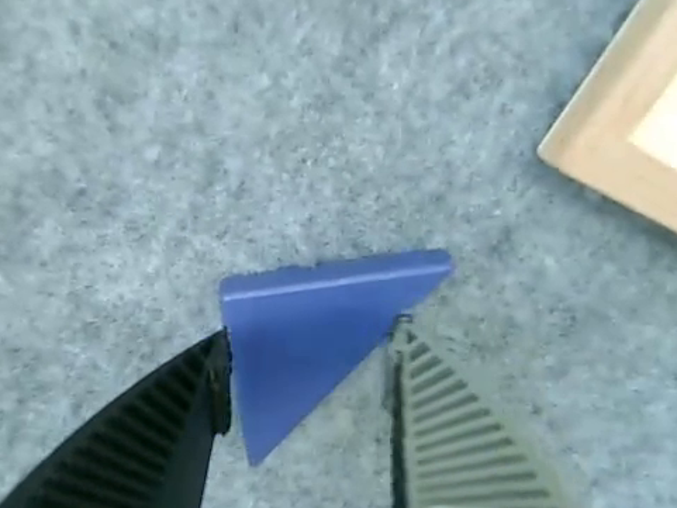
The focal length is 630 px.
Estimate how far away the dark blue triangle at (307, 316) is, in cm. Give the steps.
True size: about 2.8 cm
Endpoints: (263, 272), (356, 366)
Apparent size = sqrt((356 - 263)^2 + (366 - 272)^2) = 132 px
Distance from the camera = focal length * true size / apparent size = 630 * 2.8 / 132 = 13.4 cm
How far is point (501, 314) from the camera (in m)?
0.143
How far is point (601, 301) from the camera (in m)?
0.144
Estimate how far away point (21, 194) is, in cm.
11.8
